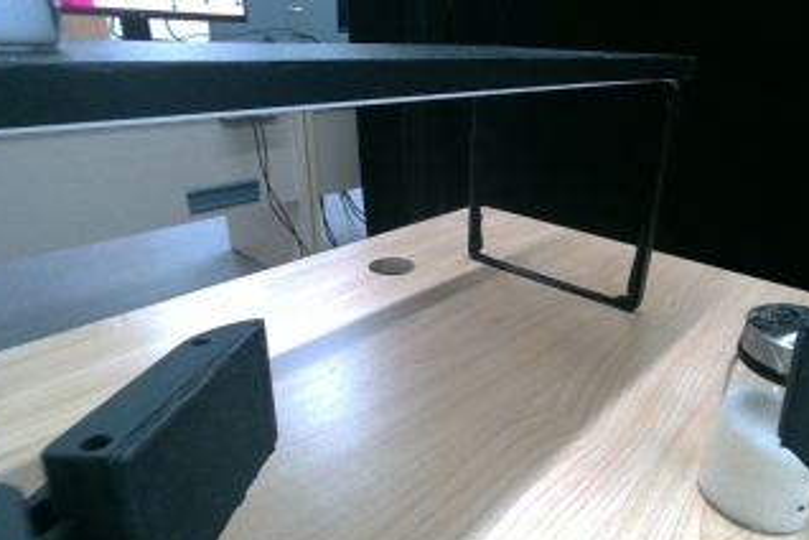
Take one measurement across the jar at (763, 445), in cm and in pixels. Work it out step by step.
Actual span ≈ 12.5 cm
Opposite edges: (755, 529), (778, 304)
Span in pixels = √((778 - 755)² + (529 - 304)²) = 226 px
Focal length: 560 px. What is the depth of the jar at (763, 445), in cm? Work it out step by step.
Depth = focal length × actual span / span in pixels = 560 × 12.5 / 226 = 31.0 cm
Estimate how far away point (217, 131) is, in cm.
154.3
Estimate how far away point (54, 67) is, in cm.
13.9
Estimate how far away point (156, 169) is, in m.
1.457
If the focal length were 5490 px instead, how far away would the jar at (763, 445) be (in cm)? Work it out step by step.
Depth = focal length × actual span / span in pixels = 5490 × 12.5 / 226 = 303.7 cm
